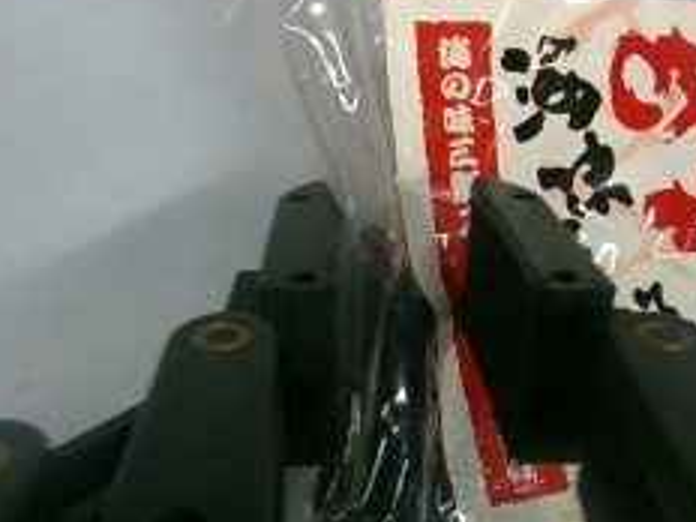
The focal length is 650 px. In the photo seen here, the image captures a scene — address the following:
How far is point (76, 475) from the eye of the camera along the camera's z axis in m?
0.062

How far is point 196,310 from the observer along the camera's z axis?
111mm

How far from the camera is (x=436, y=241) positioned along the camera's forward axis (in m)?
0.096

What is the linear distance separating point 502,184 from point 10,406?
0.268ft

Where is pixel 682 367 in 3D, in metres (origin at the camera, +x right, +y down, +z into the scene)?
(0.035, 0.011, 0.067)

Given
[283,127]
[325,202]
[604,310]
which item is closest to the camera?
[604,310]

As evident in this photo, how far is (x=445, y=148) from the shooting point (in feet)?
0.323

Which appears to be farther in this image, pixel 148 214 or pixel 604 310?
pixel 148 214

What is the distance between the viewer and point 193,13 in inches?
4.56

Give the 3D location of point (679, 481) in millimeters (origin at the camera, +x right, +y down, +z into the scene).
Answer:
(28, 19, 55)

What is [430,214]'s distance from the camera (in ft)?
0.317

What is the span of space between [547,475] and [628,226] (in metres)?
0.042

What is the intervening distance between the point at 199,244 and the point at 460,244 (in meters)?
0.045

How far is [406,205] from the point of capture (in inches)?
3.79

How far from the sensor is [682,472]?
5.4 centimetres

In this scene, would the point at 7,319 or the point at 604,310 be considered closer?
the point at 604,310

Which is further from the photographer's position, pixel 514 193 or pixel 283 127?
pixel 283 127

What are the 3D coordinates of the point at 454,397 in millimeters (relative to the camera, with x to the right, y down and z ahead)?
(15, 19, 91)

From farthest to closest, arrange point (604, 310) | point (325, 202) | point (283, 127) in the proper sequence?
point (283, 127), point (325, 202), point (604, 310)

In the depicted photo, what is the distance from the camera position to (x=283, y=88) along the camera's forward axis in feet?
0.379

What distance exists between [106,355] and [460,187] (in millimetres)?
62

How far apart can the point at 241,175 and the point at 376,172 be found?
0.090ft
